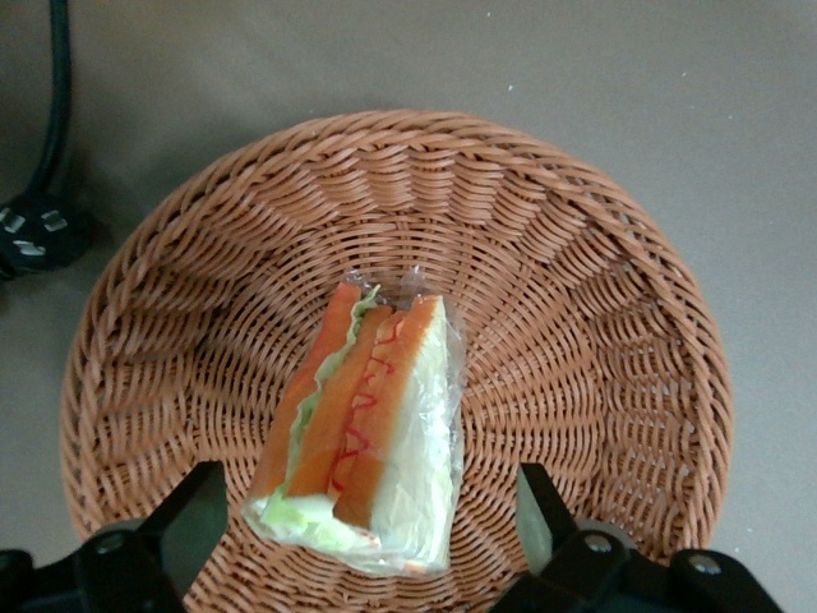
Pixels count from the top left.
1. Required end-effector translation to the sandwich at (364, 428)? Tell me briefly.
Head 0.1 inches to the left, 0.7 inches up and 0.3 inches back.
